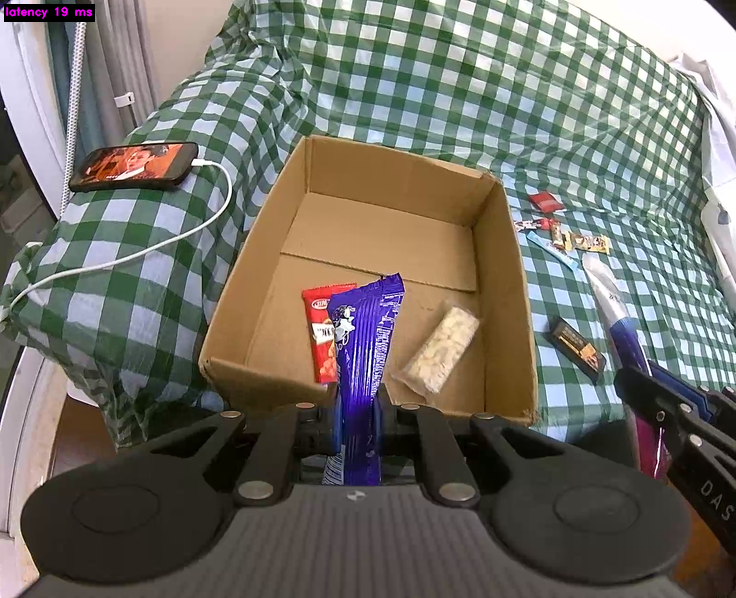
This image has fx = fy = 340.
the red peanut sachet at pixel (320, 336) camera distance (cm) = 36.4
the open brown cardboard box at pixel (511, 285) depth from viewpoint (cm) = 34.8
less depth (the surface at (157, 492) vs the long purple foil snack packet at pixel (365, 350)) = surface at (157, 492)
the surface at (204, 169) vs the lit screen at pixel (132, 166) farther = surface at (204, 169)
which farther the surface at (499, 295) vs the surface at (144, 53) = surface at (144, 53)
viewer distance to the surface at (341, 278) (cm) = 42.4
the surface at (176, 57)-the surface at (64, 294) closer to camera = surface at (64, 294)
